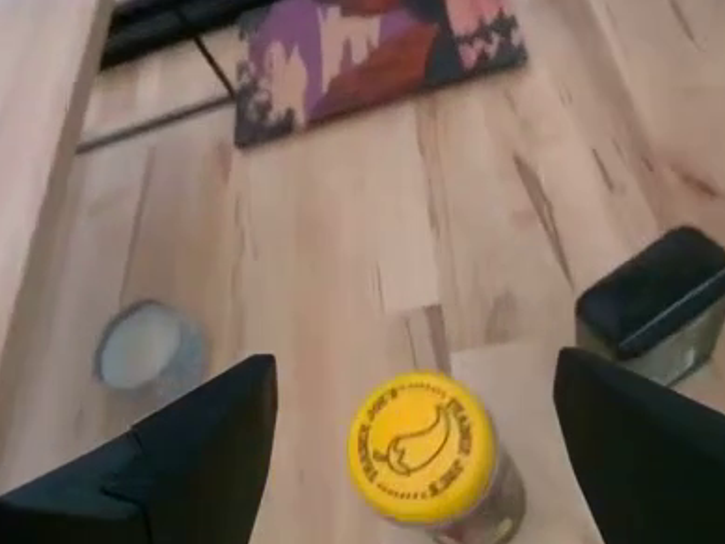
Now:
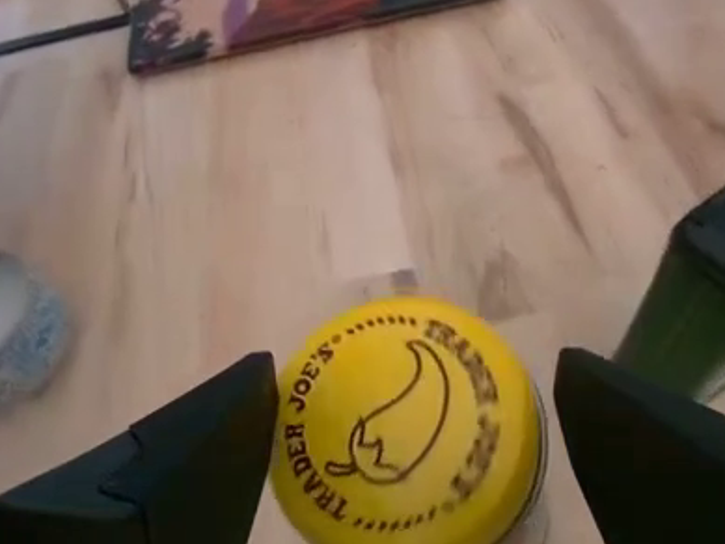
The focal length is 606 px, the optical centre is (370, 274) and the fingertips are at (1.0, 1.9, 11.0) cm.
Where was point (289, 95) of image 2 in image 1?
[355, 161]
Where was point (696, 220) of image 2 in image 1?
[591, 296]
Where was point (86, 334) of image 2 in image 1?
[218, 356]
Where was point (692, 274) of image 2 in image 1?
[589, 331]
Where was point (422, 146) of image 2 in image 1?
[453, 201]
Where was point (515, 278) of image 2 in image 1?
[514, 311]
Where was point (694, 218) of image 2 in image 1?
[590, 295]
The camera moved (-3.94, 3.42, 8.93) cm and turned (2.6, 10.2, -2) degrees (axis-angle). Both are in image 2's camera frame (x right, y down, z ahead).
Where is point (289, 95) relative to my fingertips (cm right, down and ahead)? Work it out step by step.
Match in image 1: (355, 161)
Lens distortion: small
With the camera's turn undone = (355, 161) rotated by (-2.6, -10.2, 2) degrees = (250, 185)
Disparity in y = 185 − 95 = 90 px
Pixels from centre = 185 − 274 = -89 px
Depth = (focal length × move down − pixels from centre × move ahead) ÷ disparity = (606 × 3.42 − (-89) × 8.93) ÷ 90 = (2072.52 − (-794.77)) ÷ 90 = 2867.29 ÷ 90 = 31.9 cm
Right of the camera = (x − centre x) × depth ÷ focal length = (289 − 370) × 31.9 ÷ 606 = -4.3 cm
Down from the camera = (y − centre y) × depth ÷ focal length = (95 − 274) × 31.9 ÷ 606 = -9.4 cm
From the fingertips = (right, down, depth) − fingertips = (-4.3, -9.4, 31.9) − (1.0, 1.9, 11.0) = (-5.3, -11.3, 20.9) cm
If I closed now, would that point be between the fingertips? no
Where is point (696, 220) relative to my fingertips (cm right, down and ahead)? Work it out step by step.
Match in image 1: (591, 296)
Lens distortion: small
With the camera's turn undone = (591, 296) rotated by (-2.6, -10.2, 2) degrees = (474, 328)
Disparity in x = 474 − 696 = -222 px
Pixels from centre = 474 − 370 = 104 px
Depth = (focal length × move right − pixels from centre × move ahead) ÷ disparity = (606 × (-3.94) − 104 × 8.93) ÷ (-222) = (-2387.64 − 928.72) ÷ (-222) = -3316.36 ÷ (-222) = 14.9 cm
Right of the camera = (x − centre x) × depth ÷ focal length = (696 − 370) × 14.9 ÷ 606 = 8.0 cm
Down from the camera = (y − centre y) × depth ÷ focal length = (220 − 274) × 14.9 ÷ 606 = -1.3 cm
From the fingertips = (right, down, depth) − fingertips = (8.0, -1.3, 14.9) − (1.0, 1.9, 11.0) = (7.0, -3.2, 3.9) cm
If I closed now, would that point be between the fingertips? no
